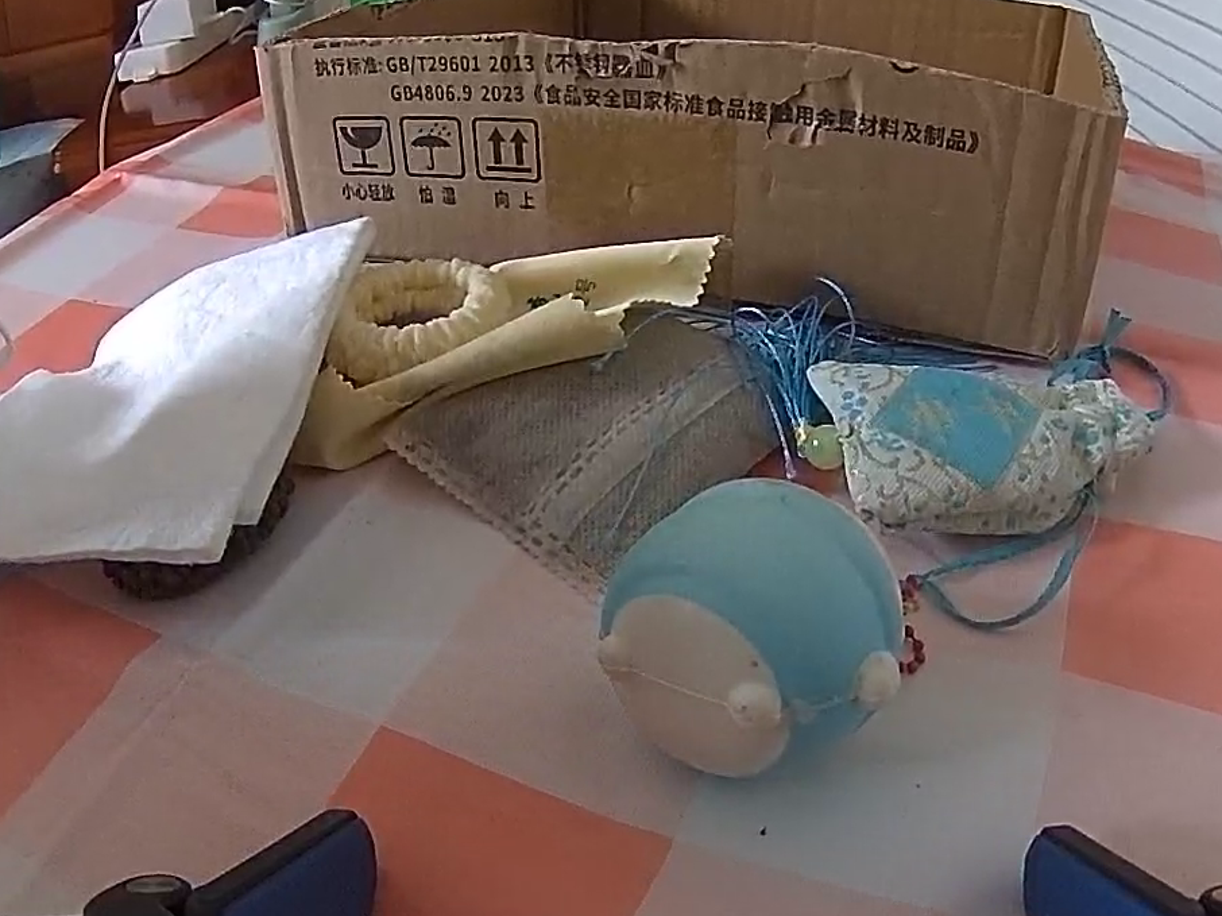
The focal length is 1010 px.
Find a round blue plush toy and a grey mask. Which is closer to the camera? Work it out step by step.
Round blue plush toy: pixel (751, 632), depth ≈ 14.1 cm
Grey mask: pixel (576, 456), depth ≈ 21.0 cm
Comparison: 14.1 < 21.0
Closer to the camera: round blue plush toy
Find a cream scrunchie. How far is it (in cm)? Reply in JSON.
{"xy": [414, 301], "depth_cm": 23.8}
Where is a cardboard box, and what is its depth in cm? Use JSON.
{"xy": [684, 132], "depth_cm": 24.5}
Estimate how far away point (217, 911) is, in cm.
9.0
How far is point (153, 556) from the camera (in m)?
0.17
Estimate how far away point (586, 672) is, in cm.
18.2
